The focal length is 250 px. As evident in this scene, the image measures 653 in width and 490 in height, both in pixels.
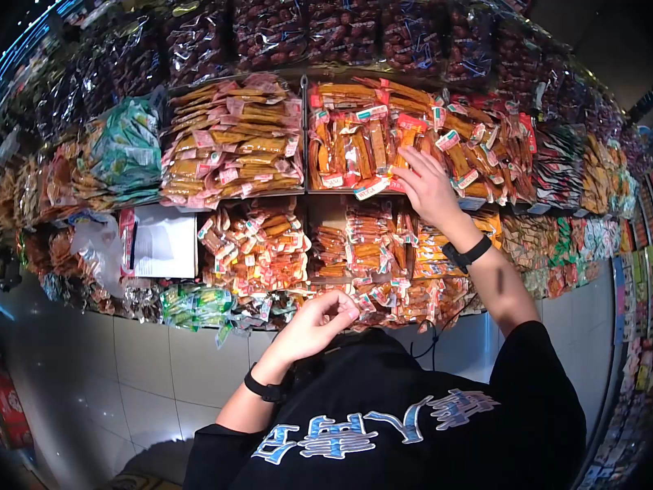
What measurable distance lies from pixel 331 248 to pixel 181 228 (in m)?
0.42

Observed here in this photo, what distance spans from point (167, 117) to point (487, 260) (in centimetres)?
67.2

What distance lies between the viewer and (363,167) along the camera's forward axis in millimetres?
450

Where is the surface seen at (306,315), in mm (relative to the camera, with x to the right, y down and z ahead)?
(-27, 97, 337)

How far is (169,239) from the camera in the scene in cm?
58.1

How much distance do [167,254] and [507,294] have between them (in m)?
0.77

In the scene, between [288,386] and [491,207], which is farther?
[491,207]

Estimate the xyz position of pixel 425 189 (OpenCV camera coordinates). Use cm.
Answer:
(16.2, -9.1, 38.5)

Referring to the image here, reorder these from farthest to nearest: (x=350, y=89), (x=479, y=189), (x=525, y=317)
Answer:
(x=479, y=189) → (x=350, y=89) → (x=525, y=317)

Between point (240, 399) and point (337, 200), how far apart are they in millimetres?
640

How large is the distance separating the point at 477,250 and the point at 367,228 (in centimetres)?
37.4

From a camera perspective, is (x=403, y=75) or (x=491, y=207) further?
(x=491, y=207)

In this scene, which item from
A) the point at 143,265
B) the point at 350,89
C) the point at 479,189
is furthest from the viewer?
the point at 143,265

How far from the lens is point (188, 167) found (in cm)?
41.8

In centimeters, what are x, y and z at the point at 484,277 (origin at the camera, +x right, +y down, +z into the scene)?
(26.6, 5.5, 36.1)

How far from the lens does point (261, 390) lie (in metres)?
0.32

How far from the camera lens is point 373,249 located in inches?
27.60

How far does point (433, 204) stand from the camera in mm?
390

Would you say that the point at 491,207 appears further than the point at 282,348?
Yes

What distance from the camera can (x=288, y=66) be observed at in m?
0.40

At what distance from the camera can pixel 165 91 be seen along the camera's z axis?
1.241 ft

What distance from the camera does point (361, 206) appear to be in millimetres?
696

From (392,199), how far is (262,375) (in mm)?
544
